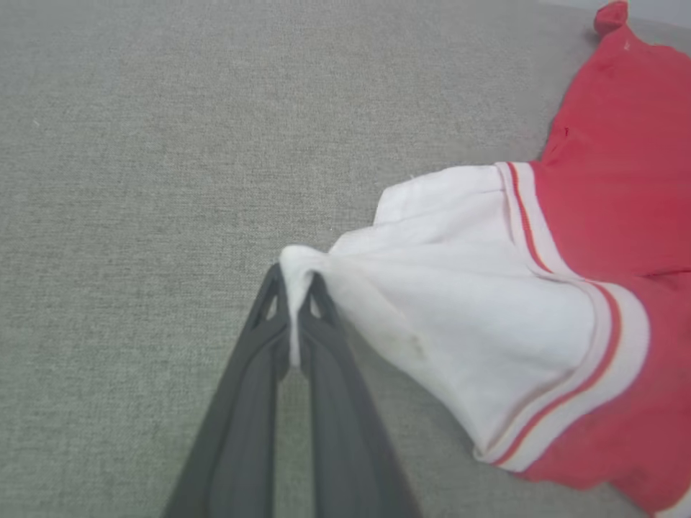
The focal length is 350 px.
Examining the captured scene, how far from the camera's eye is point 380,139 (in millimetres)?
202

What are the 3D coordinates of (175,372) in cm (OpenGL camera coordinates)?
(-6.5, -4.4, -12.9)

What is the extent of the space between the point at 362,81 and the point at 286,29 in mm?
85

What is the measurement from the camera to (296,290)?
8.6 centimetres

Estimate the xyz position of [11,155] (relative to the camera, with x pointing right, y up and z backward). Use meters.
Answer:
(-0.176, 0.055, -0.161)

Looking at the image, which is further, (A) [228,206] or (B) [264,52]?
(B) [264,52]

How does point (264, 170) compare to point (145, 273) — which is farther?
point (264, 170)

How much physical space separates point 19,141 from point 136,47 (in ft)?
0.348

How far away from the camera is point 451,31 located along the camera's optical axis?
0.940 feet

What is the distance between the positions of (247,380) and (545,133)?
0.785 ft

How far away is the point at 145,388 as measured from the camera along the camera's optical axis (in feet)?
0.408

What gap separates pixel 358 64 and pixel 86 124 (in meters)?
0.177

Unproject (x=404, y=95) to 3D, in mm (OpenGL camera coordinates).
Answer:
(38, 106, -227)

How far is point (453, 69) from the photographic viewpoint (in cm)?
25.2

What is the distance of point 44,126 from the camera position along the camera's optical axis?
0.173 m

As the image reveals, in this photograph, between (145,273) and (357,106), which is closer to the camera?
(145,273)

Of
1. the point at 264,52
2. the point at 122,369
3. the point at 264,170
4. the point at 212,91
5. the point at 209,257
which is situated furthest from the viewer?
the point at 264,52

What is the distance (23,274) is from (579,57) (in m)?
0.402

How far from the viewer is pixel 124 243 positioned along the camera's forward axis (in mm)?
147

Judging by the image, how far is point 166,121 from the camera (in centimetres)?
18.6

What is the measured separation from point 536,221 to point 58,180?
240 mm

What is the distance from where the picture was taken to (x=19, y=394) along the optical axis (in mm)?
115

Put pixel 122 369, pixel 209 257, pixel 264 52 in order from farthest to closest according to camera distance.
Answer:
pixel 264 52
pixel 209 257
pixel 122 369
